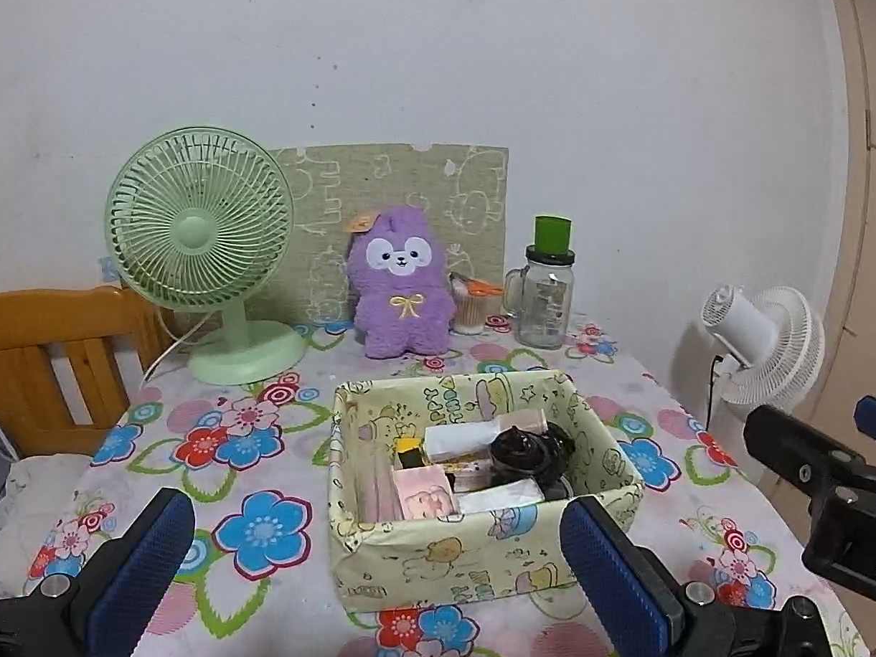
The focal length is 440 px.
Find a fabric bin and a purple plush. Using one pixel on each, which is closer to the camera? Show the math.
Fabric bin: at (479, 556), depth ≈ 23.7 cm
Purple plush: at (396, 267), depth ≈ 59.0 cm
Comparison: 23.7 < 59.0
Closer to the camera: fabric bin
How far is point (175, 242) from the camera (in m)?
0.420
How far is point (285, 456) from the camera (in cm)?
42.9
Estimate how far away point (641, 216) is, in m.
0.669
